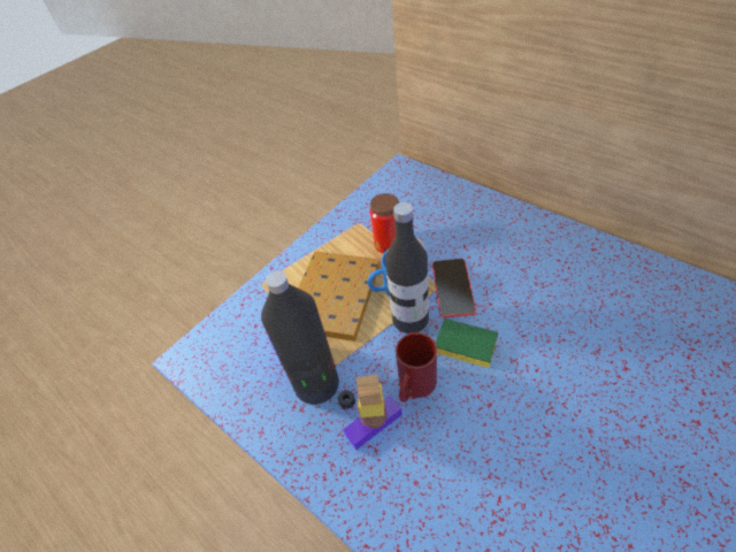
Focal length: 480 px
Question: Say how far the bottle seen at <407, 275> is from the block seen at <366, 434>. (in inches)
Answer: 11.0 inches

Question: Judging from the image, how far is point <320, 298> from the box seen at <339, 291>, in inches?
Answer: 1.7 inches

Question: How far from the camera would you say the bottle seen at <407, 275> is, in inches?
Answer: 32.7 inches

